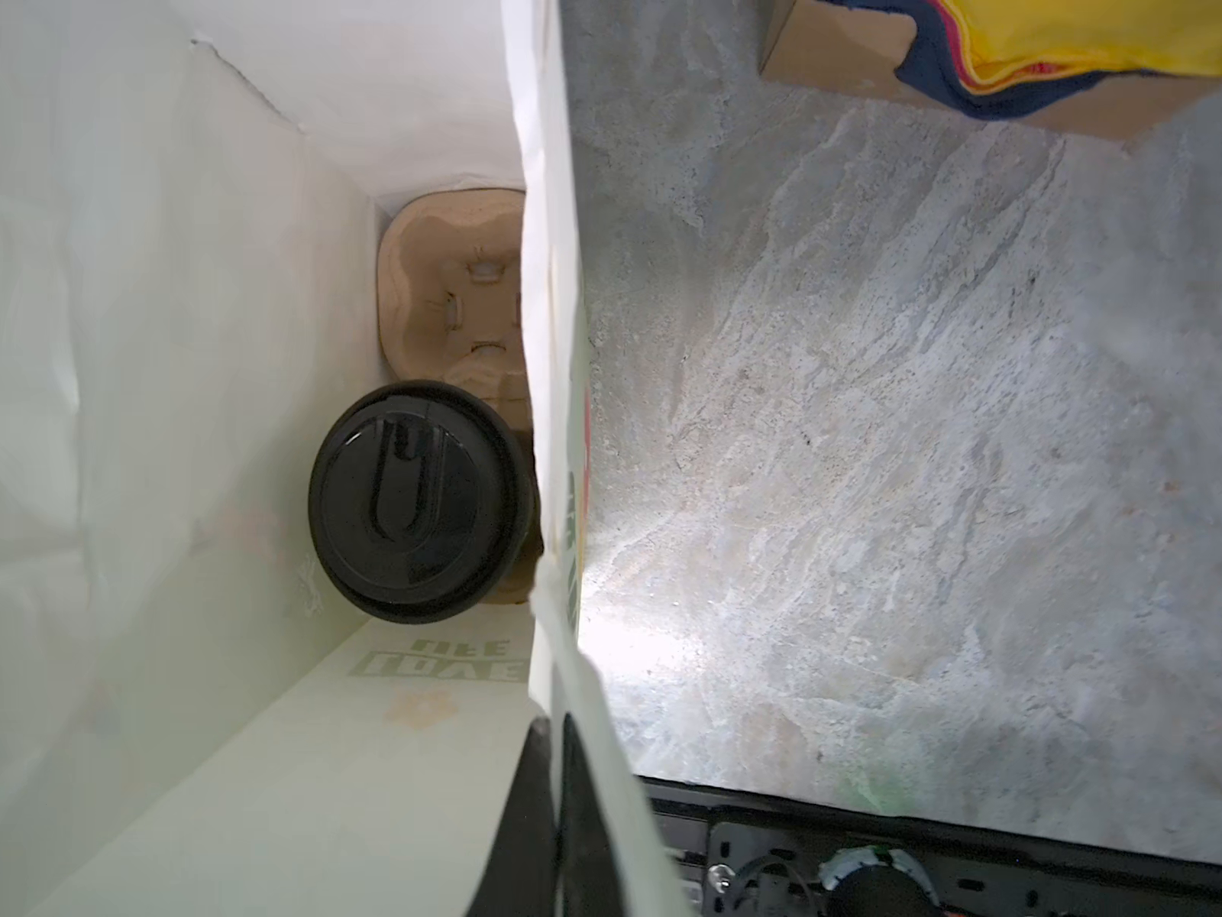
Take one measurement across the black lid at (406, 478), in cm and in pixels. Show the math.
Physical size ~ 8.6 cm
Endpoints: (365, 396), (470, 606)
Apparent size = sqrt((470 - 365)**2 + (606 - 396)**2) = 235 px
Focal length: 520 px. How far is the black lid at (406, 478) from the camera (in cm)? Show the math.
Depth = focal length * physical size / apparent size = 520 * 8.6 / 235 = 19.0 cm
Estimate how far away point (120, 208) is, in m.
0.14
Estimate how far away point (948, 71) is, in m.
0.25
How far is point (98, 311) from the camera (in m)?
0.13
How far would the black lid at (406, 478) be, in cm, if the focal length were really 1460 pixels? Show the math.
Depth = focal length * physical size / apparent size = 1460 * 8.6 / 235 = 53.4 cm
